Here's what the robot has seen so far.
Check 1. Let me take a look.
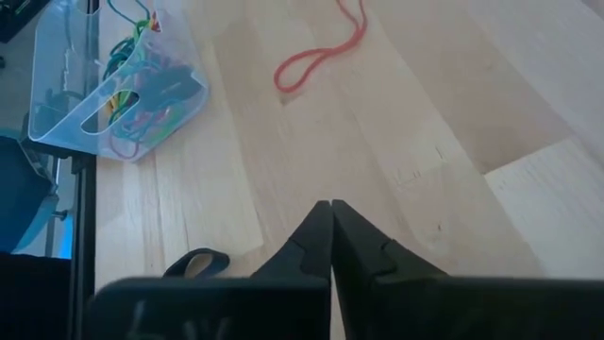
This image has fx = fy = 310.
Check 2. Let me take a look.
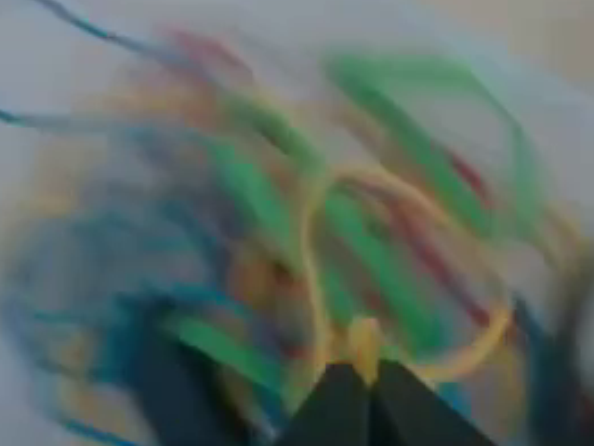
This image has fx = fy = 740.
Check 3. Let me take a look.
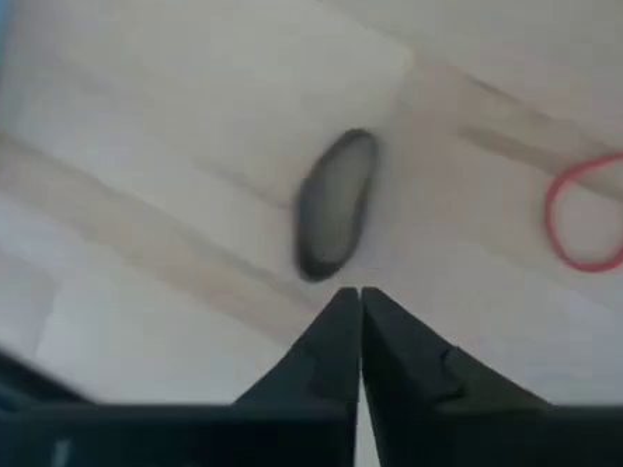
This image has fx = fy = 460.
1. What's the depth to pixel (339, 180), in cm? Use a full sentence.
The depth of pixel (339, 180) is 15.9 cm.
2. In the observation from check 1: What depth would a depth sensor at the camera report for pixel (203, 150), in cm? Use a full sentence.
Pixel (203, 150) has a depth from the camera of 27.0 cm.
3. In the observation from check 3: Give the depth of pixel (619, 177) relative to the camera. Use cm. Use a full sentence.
In camera coordinates, pixel (619, 177) has a depth of 14.2 cm.
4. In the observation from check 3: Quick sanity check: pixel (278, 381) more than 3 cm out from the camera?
Yes
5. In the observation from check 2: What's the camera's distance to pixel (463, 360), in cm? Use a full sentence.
In camera coordinates, pixel (463, 360) has a depth of 19.0 cm.
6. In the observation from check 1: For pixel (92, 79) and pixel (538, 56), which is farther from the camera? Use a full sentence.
Seen from the camera, of pixel (92, 79) and pixel (538, 56) the further one is pixel (92, 79).
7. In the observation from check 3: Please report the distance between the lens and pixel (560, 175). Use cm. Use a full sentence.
Seen from the camera, pixel (560, 175) lies at a depth of 14.6 cm.
